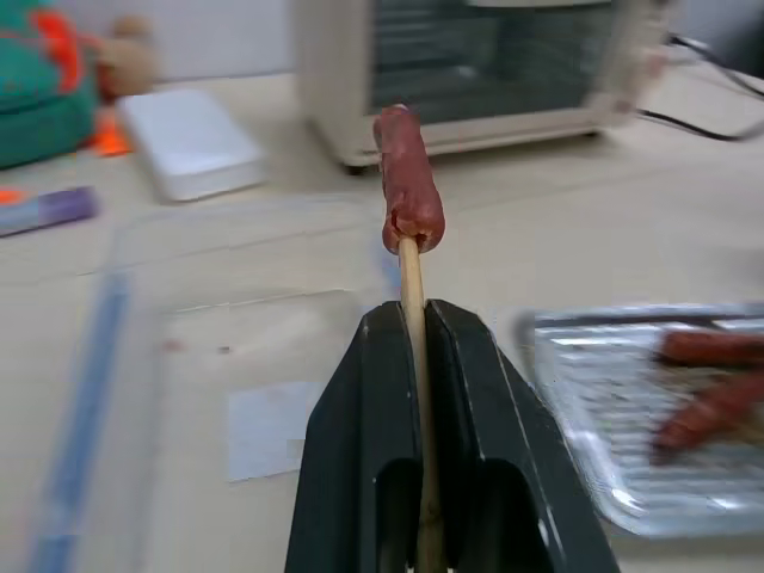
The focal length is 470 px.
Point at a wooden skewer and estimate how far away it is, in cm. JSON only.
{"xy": [410, 262], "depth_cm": 11.1}
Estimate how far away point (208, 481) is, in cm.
20.2
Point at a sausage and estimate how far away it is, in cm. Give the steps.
Position in the image: (685, 346)
Endpoints: (711, 331), (711, 365)
Apparent span = 365 - 331 = 34 px
True span ~ 1.9 cm
Depth = focal length * true span / apparent span = 470 * 1.9 / 34 = 26.3 cm
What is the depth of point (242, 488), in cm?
20.0
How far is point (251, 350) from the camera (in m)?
0.260
